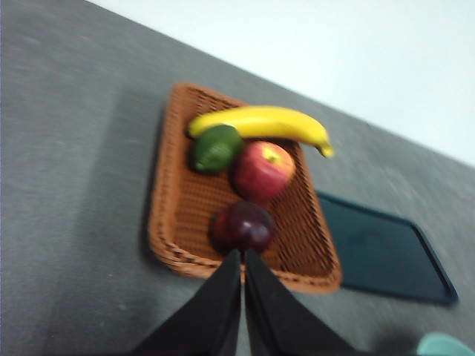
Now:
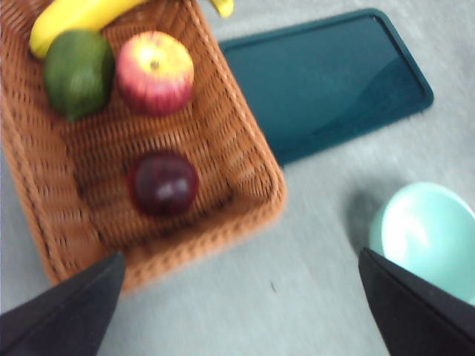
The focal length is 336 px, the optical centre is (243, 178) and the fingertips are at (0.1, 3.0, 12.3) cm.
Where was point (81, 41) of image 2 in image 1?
[231, 131]
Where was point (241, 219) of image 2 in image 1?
[300, 277]
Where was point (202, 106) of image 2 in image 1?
[281, 206]
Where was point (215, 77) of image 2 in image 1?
[302, 188]
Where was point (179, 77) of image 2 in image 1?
[283, 171]
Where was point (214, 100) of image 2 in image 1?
[294, 202]
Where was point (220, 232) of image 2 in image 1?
[282, 275]
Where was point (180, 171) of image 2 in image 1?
[267, 220]
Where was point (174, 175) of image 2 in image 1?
[262, 219]
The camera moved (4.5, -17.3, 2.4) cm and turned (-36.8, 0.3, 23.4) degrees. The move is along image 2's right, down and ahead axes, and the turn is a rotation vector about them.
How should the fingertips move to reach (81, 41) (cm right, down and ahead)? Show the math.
In image 1: (231, 131)
Lens distortion: small
Corrected for the turn = (231, 131) rotated by (36.8, -0.3, -23.4) degrees = (144, -132)
Parallax in y = -132 - 41 = -173 px
Pixels from centre = -132 - 178 = -310 px
Depth = (focal length * move down - pixels from centre * move ahead) / parallax = (336 * (-17.3) - (-310) * 2.4) / (-173) = (-5812.8 - (-744)) / (-173) = -5068.8 / (-173) = 29.3 cm
Right of the camera = (x - centre x) * depth / focal length = (81 - 243) * 29.3 / 336 = -14.1 cm
Down from the camera = (y - centre y) * depth / focal length = (41 - 178) * 29.3 / 336 = -11.9 cm
Offset = (right, down, depth) - fingertips = (-14.1, -11.9, 29.3) - (0.1, 3.0, 12.3) = (-14.2, -14.9, 17.0) cm
Between the fingers? no
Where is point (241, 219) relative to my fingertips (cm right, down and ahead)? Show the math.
In image 1: (300, 277)
Lens distortion: small
Corrected for the turn = (300, 277) rotated by (36.8, -0.3, -23.4) degrees = (291, 26)
Parallax in y = 26 - 219 = -193 px
Pixels from centre = 26 - 178 = -152 px
Depth = (focal length * move down - pixels from centre * move ahead) / parallax = (336 * (-17.3) - (-152) * 2.4) / (-193) = (-5812.8 - (-364.8)) / (-193) = -5448 / (-193) = 28.2 cm
Right of the camera = (x - centre x) * depth / focal length = (241 - 243) * 28.2 / 336 = -0.2 cm
Down from the camera = (y - centre y) * depth / focal length = (219 - 178) * 28.2 / 336 = 3.4 cm
Offset = (right, down, depth) - fingertips = (-0.2, 3.4, 28.2) - (0.1, 3.0, 12.3) = (-0.3, 0.4, 15.9) cm
Between the fingers? no
